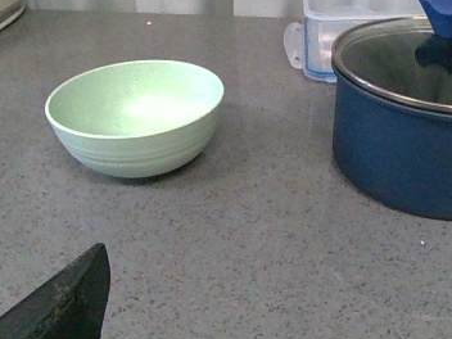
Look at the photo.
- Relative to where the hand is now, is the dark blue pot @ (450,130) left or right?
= right
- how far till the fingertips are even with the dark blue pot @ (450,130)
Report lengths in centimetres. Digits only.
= 19.3
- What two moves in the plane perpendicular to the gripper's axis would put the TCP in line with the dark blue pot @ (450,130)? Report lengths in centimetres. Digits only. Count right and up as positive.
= (10.0, -7.6)
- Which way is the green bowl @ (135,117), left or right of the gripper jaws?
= left
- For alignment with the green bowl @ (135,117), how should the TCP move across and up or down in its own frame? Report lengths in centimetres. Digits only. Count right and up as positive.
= (-12.3, -13.2)
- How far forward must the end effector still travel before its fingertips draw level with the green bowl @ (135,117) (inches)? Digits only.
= 12.5
